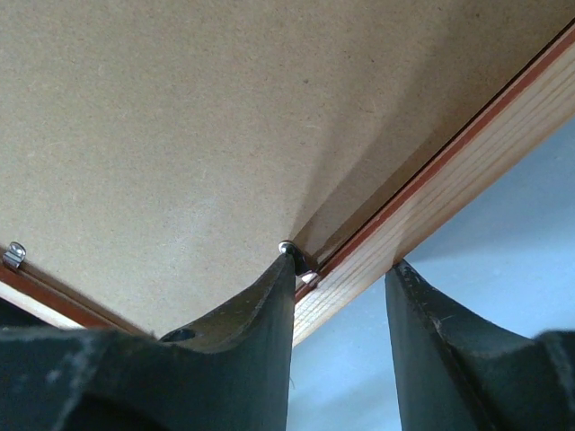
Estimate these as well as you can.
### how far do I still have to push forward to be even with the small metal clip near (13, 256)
Something like 1.9cm.

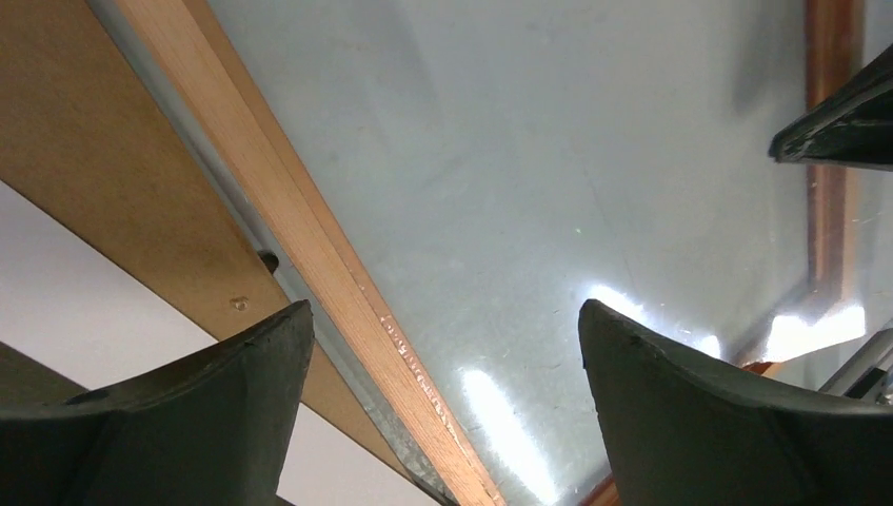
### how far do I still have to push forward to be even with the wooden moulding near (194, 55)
Something like 4.7cm.

